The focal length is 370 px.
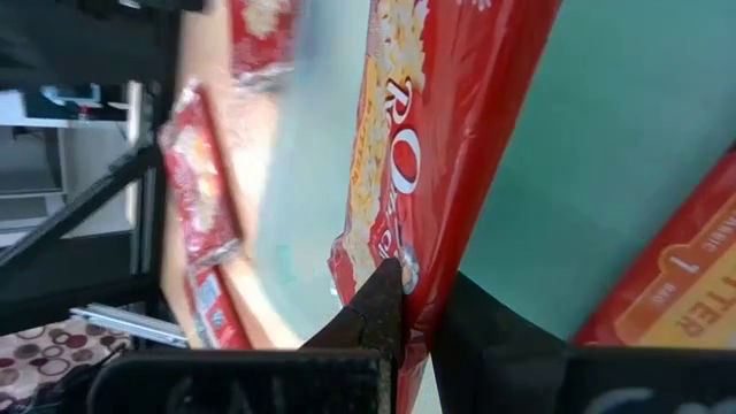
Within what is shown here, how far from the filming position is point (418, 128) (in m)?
0.09

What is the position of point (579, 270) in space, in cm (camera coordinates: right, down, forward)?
(8.0, 2.3, 14.2)

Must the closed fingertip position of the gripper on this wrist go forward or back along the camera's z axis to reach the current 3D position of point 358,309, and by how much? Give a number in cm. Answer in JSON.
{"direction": "back", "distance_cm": 3.8}

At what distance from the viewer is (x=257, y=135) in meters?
0.30

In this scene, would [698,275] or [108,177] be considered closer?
[698,275]

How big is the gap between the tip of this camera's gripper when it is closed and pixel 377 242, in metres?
0.01

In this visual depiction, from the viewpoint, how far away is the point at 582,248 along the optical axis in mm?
140

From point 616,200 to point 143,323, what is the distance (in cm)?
56.4

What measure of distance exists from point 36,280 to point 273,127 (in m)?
0.42

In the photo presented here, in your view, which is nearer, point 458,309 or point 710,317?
point 458,309

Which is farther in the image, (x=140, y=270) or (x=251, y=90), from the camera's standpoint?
(x=140, y=270)

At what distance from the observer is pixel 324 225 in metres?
0.25

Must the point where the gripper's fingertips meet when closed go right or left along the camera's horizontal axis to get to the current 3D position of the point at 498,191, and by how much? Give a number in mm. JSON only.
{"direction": "right", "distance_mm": 45}

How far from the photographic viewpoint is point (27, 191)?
446.0cm

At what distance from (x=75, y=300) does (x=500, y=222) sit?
22.09 inches

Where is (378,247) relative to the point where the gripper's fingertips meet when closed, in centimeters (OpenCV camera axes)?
(-0.8, -0.7, 0.6)

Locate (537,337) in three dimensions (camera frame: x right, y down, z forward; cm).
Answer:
(2.8, 2.1, 6.1)

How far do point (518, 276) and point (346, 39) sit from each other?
0.525 feet

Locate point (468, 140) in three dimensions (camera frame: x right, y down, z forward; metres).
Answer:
(0.017, -0.012, 0.065)

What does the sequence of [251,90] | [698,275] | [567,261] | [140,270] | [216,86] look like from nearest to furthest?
1. [698,275]
2. [567,261]
3. [251,90]
4. [216,86]
5. [140,270]

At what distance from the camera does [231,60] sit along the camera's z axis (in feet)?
0.96

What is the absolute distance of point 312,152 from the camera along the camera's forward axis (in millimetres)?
253

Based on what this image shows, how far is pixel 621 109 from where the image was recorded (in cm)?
12.6

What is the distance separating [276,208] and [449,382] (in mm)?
240

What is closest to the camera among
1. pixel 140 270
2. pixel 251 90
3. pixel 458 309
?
pixel 458 309

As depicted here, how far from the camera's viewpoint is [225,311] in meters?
0.36

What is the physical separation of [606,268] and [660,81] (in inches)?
2.56
